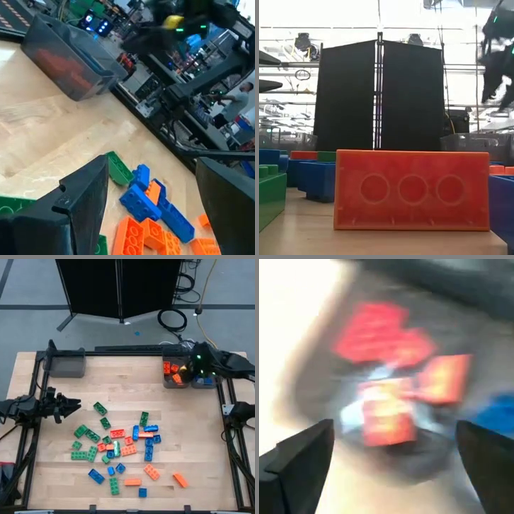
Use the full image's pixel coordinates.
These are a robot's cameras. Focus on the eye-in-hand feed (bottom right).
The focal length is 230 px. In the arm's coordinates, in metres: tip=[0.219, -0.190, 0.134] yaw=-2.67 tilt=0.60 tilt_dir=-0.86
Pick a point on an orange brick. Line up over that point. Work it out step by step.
Orange brick: at (388, 418)
Going straight down, the gripper lands at: (407, 433)
Offset right in the image ≈ -0.019 m
Offset up in the image ≈ 0.015 m
Image right, in the arm's axes = (cos(yaw), sin(yaw)) = (cos(-2.67), sin(-2.67)) = (-0.891, -0.454)
Image up, in the arm's axes = (-sin(yaw), cos(yaw)) = (0.454, -0.891)
Move = offset right × image right + offset up × image up = -0.019 × (-0.891, -0.454) + 0.015 × (0.454, -0.891) = (0.024, -0.005) m
New position = tip + move = (0.219, -0.190) + (0.024, -0.005) = (0.243, -0.195) m
Length of the move = √(0.024² + (-0.005)²) = 0.025 m
Lined up before the move (within 0.02 m)? 0.025 ≥ 0.02, so no
